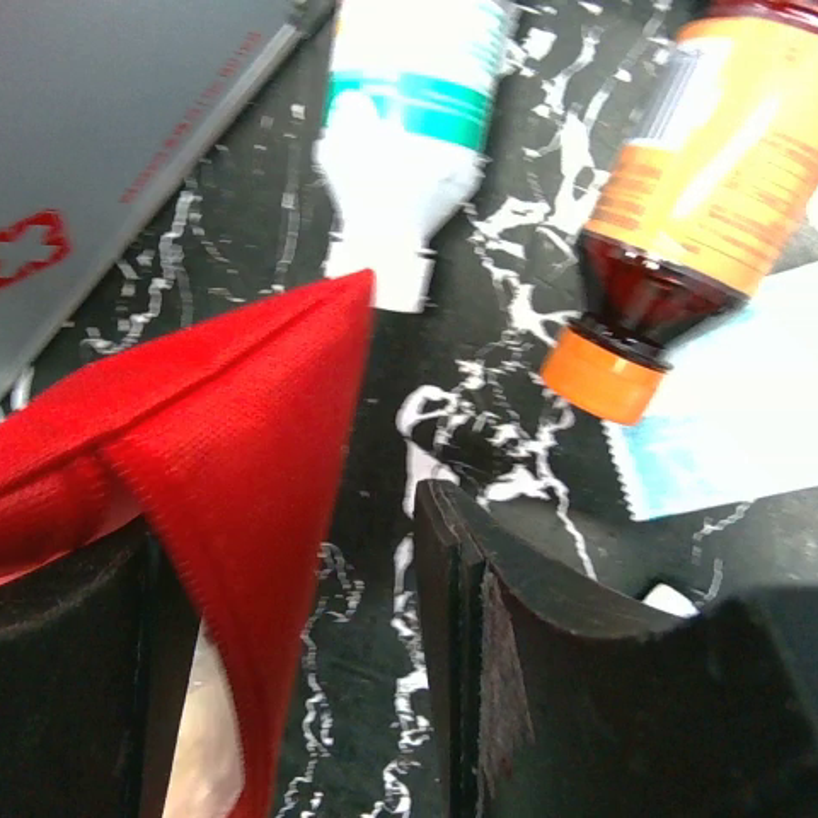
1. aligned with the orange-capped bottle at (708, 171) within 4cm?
no
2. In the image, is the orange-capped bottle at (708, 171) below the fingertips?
no
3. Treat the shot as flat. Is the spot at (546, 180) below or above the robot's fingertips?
above
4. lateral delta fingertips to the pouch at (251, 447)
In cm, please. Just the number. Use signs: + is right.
-1.0
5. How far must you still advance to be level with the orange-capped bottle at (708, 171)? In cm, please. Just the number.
4.5
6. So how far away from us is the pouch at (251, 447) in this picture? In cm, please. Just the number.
11.8
